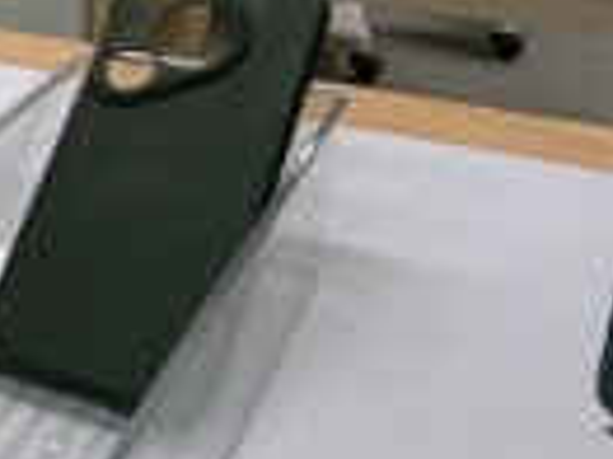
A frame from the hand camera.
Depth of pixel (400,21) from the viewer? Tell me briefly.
Pixel (400,21) is at a depth of 2.35 m.

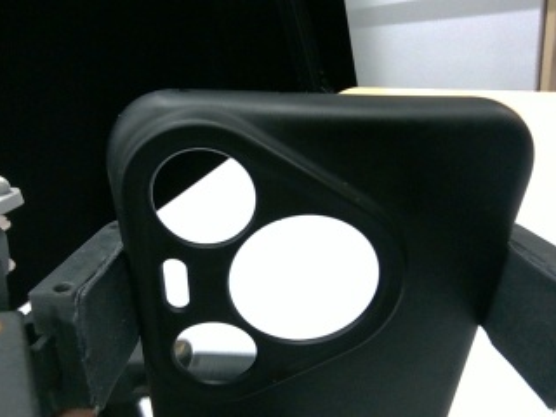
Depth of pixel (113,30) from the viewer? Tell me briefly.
Pixel (113,30) is at a depth of 1.05 m.

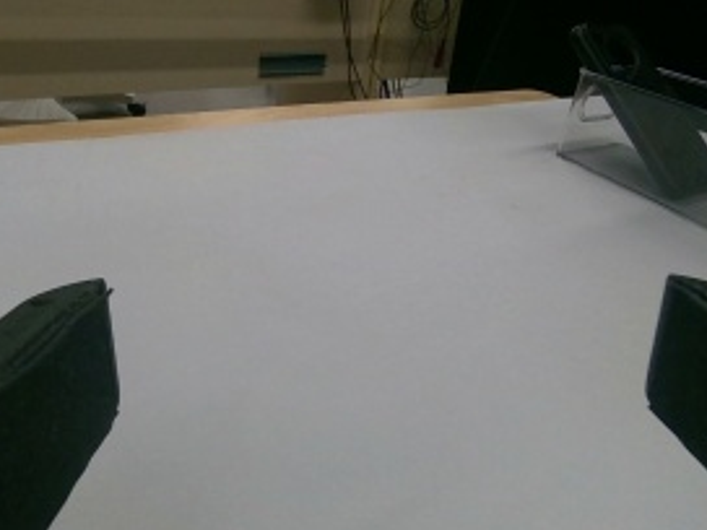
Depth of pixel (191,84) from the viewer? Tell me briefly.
Pixel (191,84) is at a depth of 1.48 m.

